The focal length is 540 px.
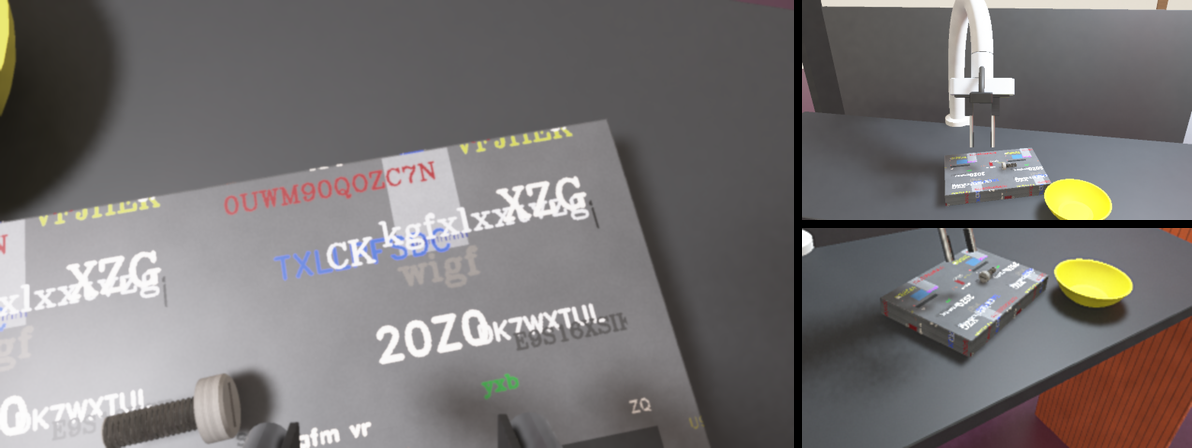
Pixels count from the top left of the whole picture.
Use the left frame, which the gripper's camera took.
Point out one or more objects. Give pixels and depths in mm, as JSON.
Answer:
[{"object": "box", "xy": [356, 304], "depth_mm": 179}, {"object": "bolt", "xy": [179, 416], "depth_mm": 156}]

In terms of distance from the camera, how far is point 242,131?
0.748ft

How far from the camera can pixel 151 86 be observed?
23.3 centimetres

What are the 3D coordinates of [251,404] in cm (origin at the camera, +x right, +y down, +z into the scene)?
(-4.6, 5.7, 17.1)

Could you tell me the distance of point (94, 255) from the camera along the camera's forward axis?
18.3 centimetres

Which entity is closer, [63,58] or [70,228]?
[70,228]

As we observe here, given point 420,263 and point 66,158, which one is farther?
point 66,158

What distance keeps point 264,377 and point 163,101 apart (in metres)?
0.13

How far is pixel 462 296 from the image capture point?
0.591ft

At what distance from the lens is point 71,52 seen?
0.778ft

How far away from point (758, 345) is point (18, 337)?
10.35 inches

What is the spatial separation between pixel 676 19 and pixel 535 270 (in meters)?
0.15

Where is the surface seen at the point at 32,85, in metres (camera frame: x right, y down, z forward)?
(-0.157, -0.060, 0.233)

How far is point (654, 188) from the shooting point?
22.3 cm

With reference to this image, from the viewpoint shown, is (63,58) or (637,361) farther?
(63,58)

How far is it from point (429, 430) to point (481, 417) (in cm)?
1.7

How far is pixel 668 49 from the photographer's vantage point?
0.24m

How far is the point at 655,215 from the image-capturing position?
220mm
